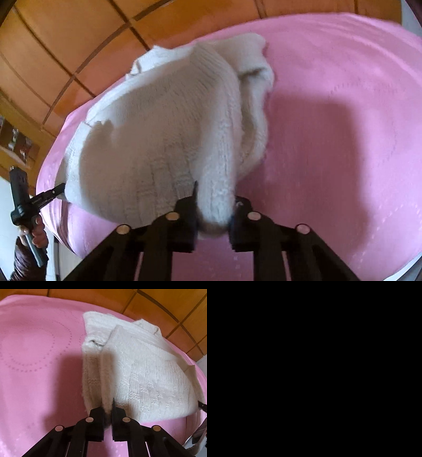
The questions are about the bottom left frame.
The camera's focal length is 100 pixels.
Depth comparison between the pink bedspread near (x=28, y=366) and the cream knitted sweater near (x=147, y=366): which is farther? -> the cream knitted sweater
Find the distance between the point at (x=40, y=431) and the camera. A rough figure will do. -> 9 cm
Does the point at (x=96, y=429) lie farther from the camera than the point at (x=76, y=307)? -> no
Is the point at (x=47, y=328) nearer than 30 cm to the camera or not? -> yes
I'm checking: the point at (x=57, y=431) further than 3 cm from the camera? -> yes
